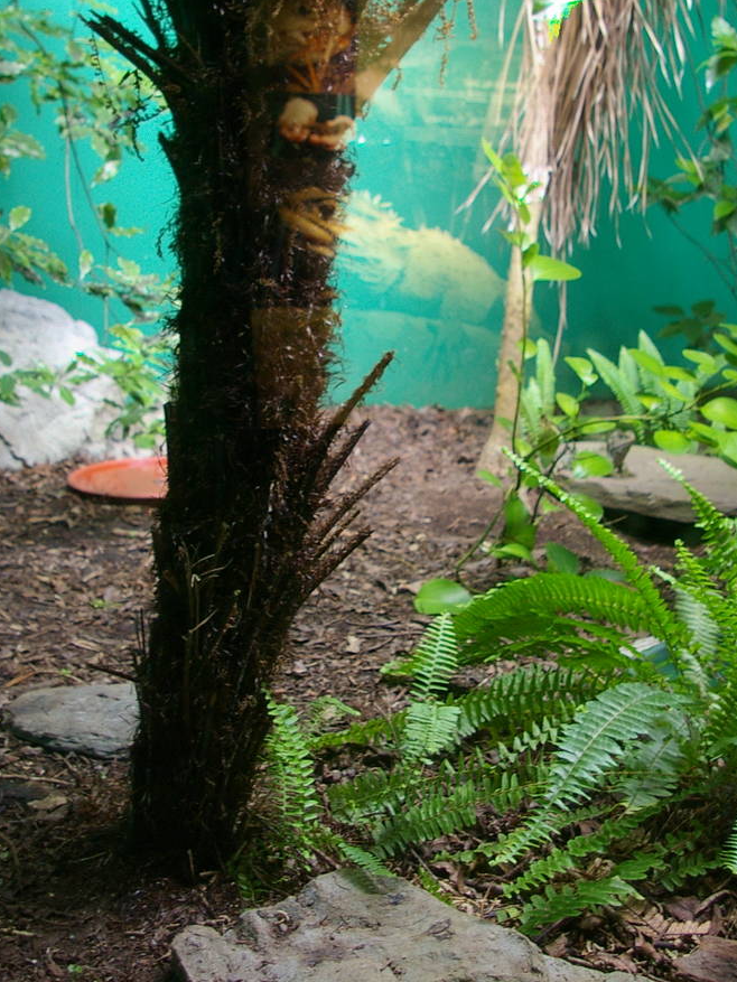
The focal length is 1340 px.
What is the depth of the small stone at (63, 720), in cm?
188.0
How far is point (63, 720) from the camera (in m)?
1.850
